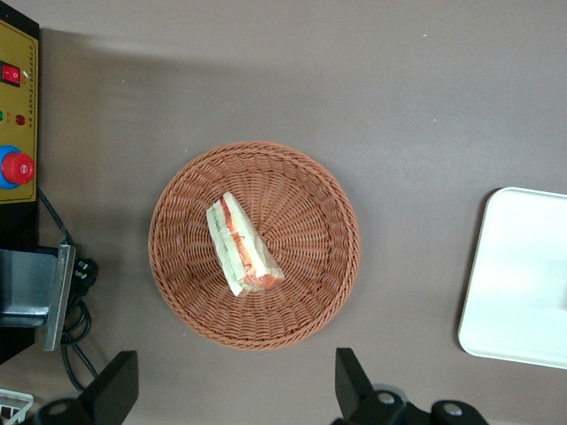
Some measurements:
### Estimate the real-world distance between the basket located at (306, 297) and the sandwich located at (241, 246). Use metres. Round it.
0.15

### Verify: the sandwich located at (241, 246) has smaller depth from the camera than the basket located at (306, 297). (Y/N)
Y

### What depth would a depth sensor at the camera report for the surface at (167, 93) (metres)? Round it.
0.51

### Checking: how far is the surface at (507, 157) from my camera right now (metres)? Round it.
0.50

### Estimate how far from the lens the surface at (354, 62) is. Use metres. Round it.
0.50

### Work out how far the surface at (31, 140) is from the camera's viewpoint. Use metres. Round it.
0.49

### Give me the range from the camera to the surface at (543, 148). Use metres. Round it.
0.50

